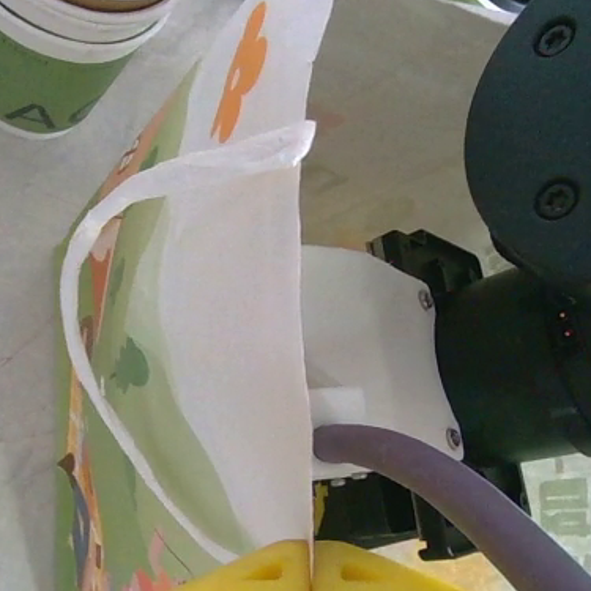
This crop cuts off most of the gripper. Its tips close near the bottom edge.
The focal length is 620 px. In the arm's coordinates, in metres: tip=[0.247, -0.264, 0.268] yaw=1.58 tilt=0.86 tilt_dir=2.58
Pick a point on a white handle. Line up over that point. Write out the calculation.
White handle: pixel (275, 150)
Going straight down, the gripper lands at: (216, 556)
Error right in the picture ≈ -0.010 m, after correcting for the viewing angle (in raw pixels, the point is right of the landing spot)
Error up in the picture ≈ 0.064 m
Picture right, in the arm's axes = (cos(yaw), sin(yaw)) = (cos(1.58), sin(1.58)) = (-0.009, 1.000)
Picture up, in the arm's axes = (-sin(yaw), cos(yaw)) = (-1.000, -0.009)
Move = error right * picture right + error up * picture up = -0.010 * (-0.009, 1.000) + 0.064 * (-1.000, -0.009) = (-0.064, -0.011) m
Target = tip + move = (0.247, -0.264) + (-0.064, -0.011) = (0.183, -0.275) m
Distance to move = sqrt((-0.064)^2 + (-0.011)^2) = 0.065 m
Lined up already (within 0.02 m)? 0.065 >= 0.02, so no
